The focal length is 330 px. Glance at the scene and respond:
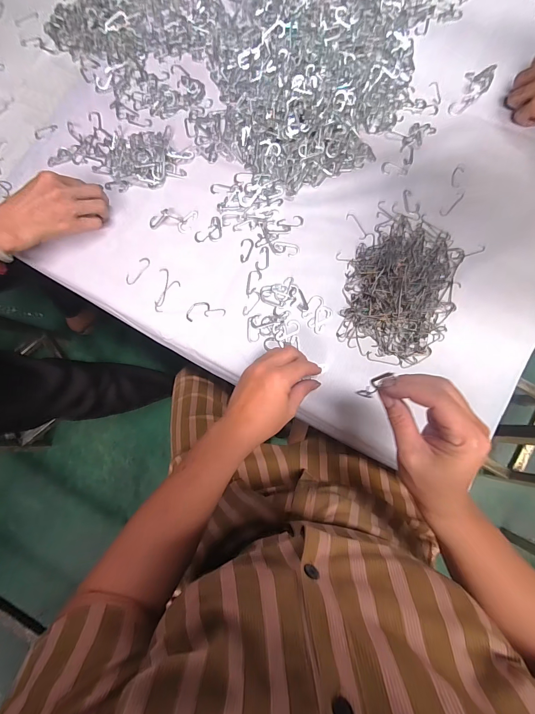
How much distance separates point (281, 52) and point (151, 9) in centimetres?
24.6

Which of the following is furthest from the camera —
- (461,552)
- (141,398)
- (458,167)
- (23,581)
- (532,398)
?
(23,581)

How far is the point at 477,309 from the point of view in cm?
41.7

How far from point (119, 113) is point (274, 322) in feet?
1.348

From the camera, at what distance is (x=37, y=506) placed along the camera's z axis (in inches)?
46.60

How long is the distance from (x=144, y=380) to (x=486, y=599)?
0.915 meters

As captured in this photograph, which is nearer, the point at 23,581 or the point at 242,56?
the point at 242,56

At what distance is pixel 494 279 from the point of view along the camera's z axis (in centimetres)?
42.6

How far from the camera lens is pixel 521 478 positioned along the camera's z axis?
3.115 feet

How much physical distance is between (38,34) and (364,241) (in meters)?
0.639

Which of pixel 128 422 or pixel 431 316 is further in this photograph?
pixel 128 422

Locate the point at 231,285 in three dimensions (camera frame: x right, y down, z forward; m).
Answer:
(-0.050, -0.098, 0.448)

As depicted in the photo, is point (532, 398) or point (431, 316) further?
point (532, 398)

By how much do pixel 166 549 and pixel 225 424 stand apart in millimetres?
126

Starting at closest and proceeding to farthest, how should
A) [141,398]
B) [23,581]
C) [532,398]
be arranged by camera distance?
[141,398] < [532,398] < [23,581]

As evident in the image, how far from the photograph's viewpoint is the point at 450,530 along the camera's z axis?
0.875 feet

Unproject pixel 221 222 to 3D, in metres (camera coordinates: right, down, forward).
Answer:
(-0.065, -0.190, 0.462)

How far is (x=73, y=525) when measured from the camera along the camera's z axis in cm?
118.5

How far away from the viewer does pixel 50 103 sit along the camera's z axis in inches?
20.20

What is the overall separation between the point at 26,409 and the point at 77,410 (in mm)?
132

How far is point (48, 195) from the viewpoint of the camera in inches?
15.67

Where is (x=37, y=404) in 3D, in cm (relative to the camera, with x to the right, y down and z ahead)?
(-49.2, 10.1, 70.0)

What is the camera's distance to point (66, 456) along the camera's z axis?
118.7 centimetres
